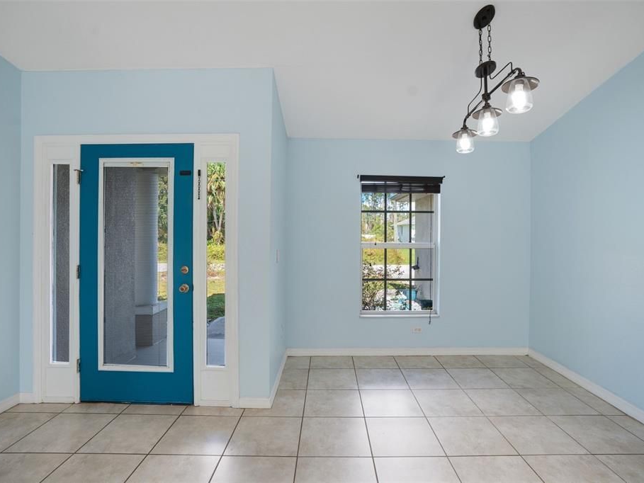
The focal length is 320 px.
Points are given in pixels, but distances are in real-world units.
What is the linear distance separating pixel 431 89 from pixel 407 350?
2.84 meters

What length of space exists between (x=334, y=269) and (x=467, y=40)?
2506 mm

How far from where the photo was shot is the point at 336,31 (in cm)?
233

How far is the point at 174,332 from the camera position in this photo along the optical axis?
2.64 meters

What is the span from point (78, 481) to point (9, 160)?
239cm

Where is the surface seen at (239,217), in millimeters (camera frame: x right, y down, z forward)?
(-660, -195, 2588)

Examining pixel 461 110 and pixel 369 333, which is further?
pixel 369 333

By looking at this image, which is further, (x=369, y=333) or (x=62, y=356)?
(x=369, y=333)

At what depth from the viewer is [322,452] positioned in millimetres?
2056

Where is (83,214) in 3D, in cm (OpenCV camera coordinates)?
(-195, -22, 269)

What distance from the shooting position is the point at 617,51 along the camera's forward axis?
7.94 feet

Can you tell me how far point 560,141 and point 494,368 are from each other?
248 centimetres

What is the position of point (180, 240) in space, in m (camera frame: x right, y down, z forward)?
(-1.15, -0.01, 2.64)

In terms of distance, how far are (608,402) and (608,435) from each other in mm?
613

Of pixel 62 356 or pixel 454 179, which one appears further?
pixel 454 179

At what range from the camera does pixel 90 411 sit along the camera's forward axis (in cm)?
256

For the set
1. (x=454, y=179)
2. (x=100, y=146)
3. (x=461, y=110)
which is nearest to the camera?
(x=100, y=146)

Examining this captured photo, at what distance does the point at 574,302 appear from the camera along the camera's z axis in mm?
3083

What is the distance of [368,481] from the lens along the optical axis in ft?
5.89

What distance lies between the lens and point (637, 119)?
2.44 metres

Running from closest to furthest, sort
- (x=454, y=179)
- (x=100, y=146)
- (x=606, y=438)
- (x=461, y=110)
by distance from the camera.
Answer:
(x=606, y=438) < (x=100, y=146) < (x=461, y=110) < (x=454, y=179)

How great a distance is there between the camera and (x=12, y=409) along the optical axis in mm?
2585

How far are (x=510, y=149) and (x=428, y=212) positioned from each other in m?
1.20
